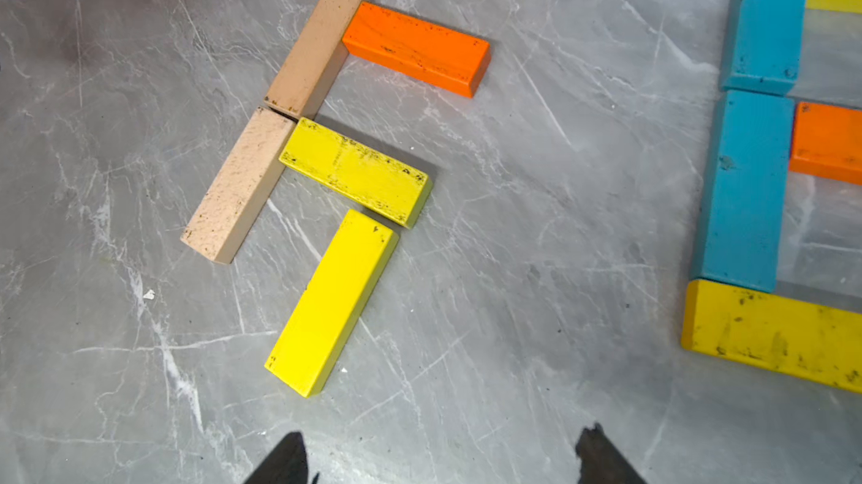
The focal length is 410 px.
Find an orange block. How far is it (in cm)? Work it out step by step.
Location: (434, 54)
Endpoints: (407, 74), (426, 21)
Size in pixels = √((426 − 407)² + (74 − 21)²) = 56 px
Actual size ≈ 3.2 cm
Depth = focal length × actual size / size in pixels = 410 × 3.2 / 56 = 23.4 cm
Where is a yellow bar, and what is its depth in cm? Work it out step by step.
Location: (307, 347)
Endpoints: (305, 290), (358, 318)
Size in pixels = √((358 − 305)² + (318 − 290)²) = 60 px
Actual size ≈ 3.2 cm
Depth = focal length × actual size / size in pixels = 410 × 3.2 / 60 = 21.9 cm
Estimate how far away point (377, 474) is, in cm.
20.6
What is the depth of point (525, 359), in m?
0.206
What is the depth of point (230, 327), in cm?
24.2
